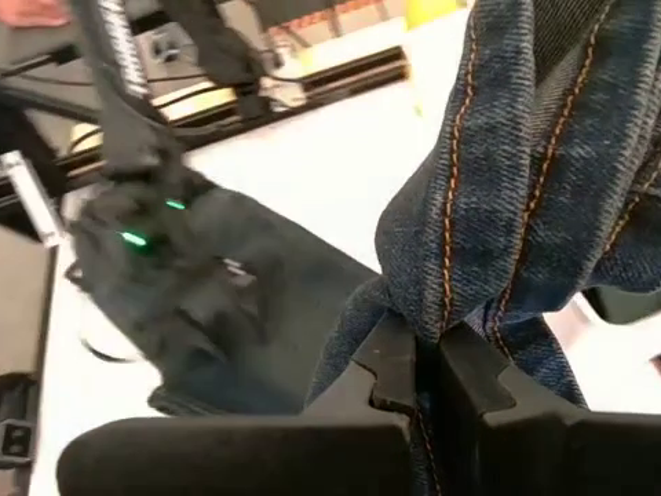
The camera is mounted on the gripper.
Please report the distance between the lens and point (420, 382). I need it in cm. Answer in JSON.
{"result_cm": 9}
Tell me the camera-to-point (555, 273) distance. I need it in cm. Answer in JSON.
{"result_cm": 10}
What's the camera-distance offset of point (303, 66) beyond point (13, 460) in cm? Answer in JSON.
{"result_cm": 32}
